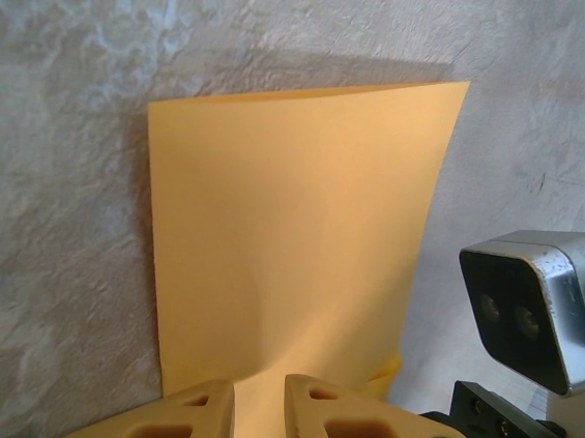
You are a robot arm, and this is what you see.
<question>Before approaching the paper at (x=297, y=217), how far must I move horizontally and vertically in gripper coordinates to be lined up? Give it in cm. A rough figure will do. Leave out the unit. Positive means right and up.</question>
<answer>1, 4</answer>
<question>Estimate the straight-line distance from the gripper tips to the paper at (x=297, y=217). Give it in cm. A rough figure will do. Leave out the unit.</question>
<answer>4</answer>
